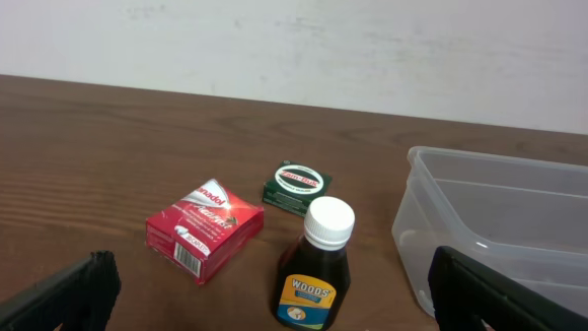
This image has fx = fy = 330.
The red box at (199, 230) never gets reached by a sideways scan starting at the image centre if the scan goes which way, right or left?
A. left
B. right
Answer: B. right
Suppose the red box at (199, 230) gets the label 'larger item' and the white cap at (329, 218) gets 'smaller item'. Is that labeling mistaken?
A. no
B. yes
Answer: A. no
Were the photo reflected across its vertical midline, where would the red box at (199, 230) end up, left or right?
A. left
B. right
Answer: B. right
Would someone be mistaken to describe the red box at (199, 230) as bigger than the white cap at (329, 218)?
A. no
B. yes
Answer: A. no
